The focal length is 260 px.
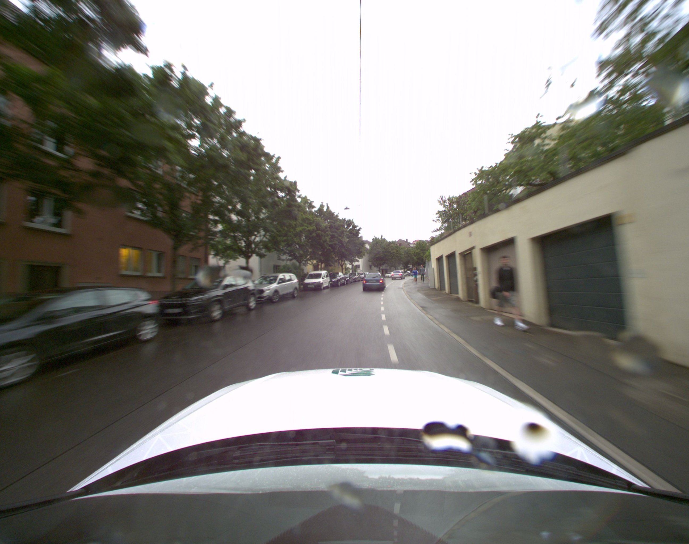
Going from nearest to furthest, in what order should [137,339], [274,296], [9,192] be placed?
1. [137,339]
2. [9,192]
3. [274,296]

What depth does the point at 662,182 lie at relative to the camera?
3.59 metres

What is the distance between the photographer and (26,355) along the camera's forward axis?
408 cm

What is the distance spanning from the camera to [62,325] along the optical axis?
4544 millimetres

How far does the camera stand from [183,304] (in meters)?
8.31

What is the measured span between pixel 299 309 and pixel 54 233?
31.5ft

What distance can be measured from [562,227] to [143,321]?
391 inches

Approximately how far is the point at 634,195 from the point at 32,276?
1653 centimetres

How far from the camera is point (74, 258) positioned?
1030 centimetres

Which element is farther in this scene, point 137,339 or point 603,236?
point 137,339

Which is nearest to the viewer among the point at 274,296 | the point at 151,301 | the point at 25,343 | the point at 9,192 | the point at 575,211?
the point at 25,343

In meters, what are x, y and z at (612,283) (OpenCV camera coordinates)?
(4.84, 0.24, 4.74)

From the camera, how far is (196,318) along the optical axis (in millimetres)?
8434

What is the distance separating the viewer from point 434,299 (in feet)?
41.8

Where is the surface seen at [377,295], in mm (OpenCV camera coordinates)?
(1753, 1547, 15920)

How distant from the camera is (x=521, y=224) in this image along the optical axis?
6975mm

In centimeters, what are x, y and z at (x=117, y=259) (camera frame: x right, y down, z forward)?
(-1087, -51, 1206)

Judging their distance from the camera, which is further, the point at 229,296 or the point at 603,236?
the point at 229,296

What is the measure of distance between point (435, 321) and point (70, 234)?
46.3 feet

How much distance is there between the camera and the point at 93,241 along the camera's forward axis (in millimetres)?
11032

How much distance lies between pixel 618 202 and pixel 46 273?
62.0ft

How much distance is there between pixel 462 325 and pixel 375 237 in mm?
60515

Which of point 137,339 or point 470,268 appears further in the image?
point 470,268
